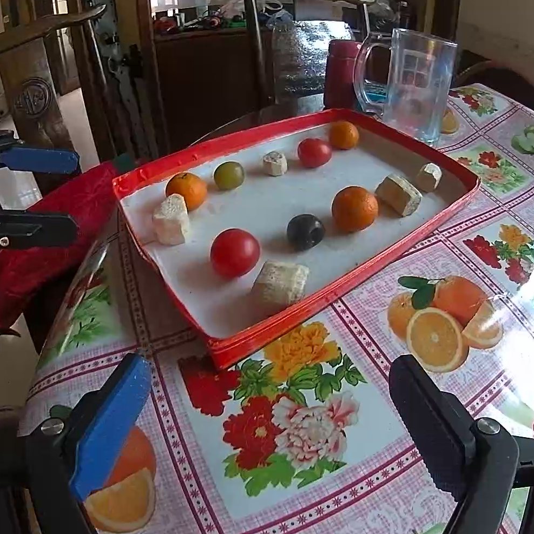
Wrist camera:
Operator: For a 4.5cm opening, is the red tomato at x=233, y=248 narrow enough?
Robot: yes
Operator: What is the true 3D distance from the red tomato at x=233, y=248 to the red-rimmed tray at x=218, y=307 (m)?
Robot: I'd say 0.038m.
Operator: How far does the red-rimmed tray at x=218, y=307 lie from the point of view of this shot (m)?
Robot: The red-rimmed tray at x=218, y=307 sits about 0.208m away.
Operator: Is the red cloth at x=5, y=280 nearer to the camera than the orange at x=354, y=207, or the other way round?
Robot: The orange is in front.
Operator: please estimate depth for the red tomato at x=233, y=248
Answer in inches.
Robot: Depth: 8.2in.
